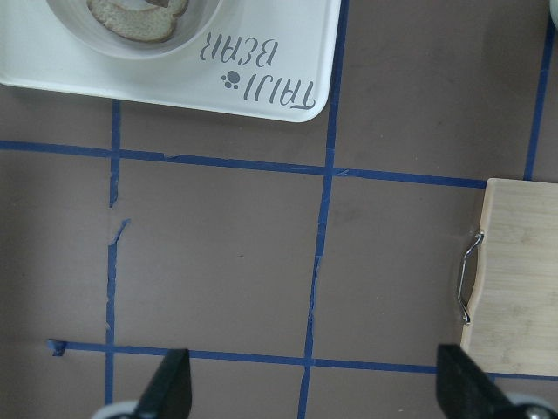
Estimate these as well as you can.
Operator: Does the spot at [446, 187] lie beyond 0.3 m of the camera? Write 1 for yes and 0 for no.
Robot: 1
Operator: Does the spot at [243, 338] lie beyond 0.8 m of the camera? Write 1 for yes and 0 for no.
Robot: 0
Operator: Does the spot at [226, 331] lie beyond 0.91 m of the camera? Write 1 for yes and 0 for no.
Robot: 0
Operator: Does the spot at [310, 34] lie beyond 0.33 m of the camera? Write 1 for yes and 0 for no.
Robot: 1
Operator: Does the spot at [211, 171] lie beyond 0.3 m of the camera? Write 1 for yes and 0 for no.
Robot: 1
Operator: Does the spot at [42, 192] lie beyond 0.2 m of the camera? Write 1 for yes and 0 for no.
Robot: 1
